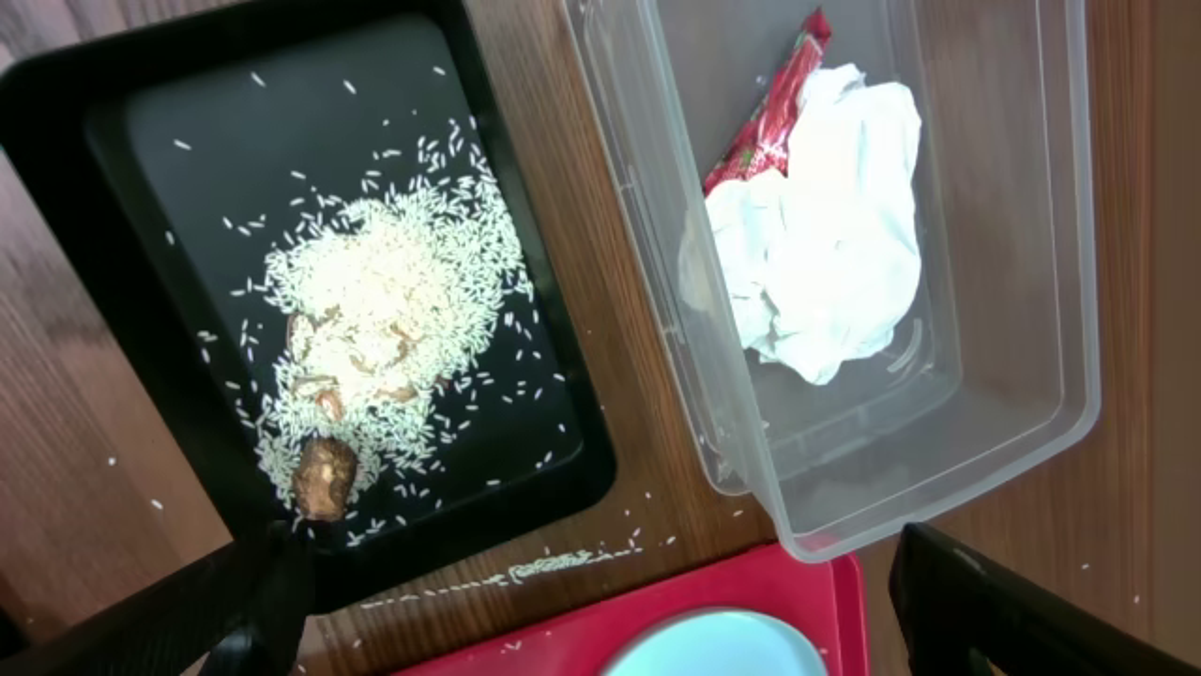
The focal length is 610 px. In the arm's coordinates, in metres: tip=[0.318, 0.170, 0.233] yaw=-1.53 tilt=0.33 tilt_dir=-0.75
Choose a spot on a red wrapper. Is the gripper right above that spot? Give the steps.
Red wrapper: at (757, 153)
Going straight down, the gripper lands at: (491, 304)
Gap right in the picture: about 0.136 m
Gap up in the picture: about 0.080 m
Picture right, in the arm's axes = (cos(yaw), sin(yaw)) = (cos(-1.53), sin(-1.53)) = (0.041, -0.999)
Picture up, in the arm's axes = (-sin(yaw), cos(yaw)) = (0.999, 0.041)
Move = gap right * picture right + gap up * picture up = 0.136 * (0.041, -0.999) + 0.080 * (0.999, 0.041) = (0.085, -0.133) m
Target = tip + move = (0.318, 0.170) + (0.085, -0.133) = (0.403, 0.037) m
Length of the move = sqrt(0.085^2 + (-0.133)^2) = 0.158 m
Lined up (within 0.02 m)? 0.158 >= 0.02, so no
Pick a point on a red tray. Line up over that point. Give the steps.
Red tray: at (811, 594)
Going straight down, the gripper lands at: (491, 304)
Gap right in the picture: about 0.216 m
Gap up in the picture: about -0.214 m
Picture right, in the arm's axes = (cos(yaw), sin(yaw)) = (cos(-1.53), sin(-1.53)) = (0.041, -0.999)
Picture up, in the arm's axes = (-sin(yaw), cos(yaw)) = (0.999, 0.041)
Move = gap right * picture right + gap up * picture up = 0.216 * (0.041, -0.999) + (-0.214) * (0.999, 0.041) = (-0.205, -0.225) m
Target = tip + move = (0.318, 0.170) + (-0.205, -0.225) = (0.113, -0.055) m
Length of the move = sqrt((-0.205)^2 + (-0.225)^2) = 0.304 m
Lined up before the move (within 0.02 m)? 0.304 >= 0.02, so no
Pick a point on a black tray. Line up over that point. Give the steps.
Black tray: at (102, 102)
Going straight down, the gripper lands at: (491, 304)
Gap right in the picture: about -0.165 m
Gap up in the picture: about 0.095 m
Picture right, in the arm's axes = (cos(yaw), sin(yaw)) = (cos(-1.53), sin(-1.53)) = (0.041, -0.999)
Picture up, in the arm's axes = (-sin(yaw), cos(yaw)) = (0.999, 0.041)
Move = gap right * picture right + gap up * picture up = -0.165 * (0.041, -0.999) + 0.095 * (0.999, 0.041) = (0.088, 0.169) m
Target = tip + move = (0.318, 0.170) + (0.088, 0.169) = (0.406, 0.339) m
Length of the move = sqrt(0.088^2 + 0.169^2) = 0.191 m
Lined up before the move (within 0.02 m)? 0.191 >= 0.02, so no
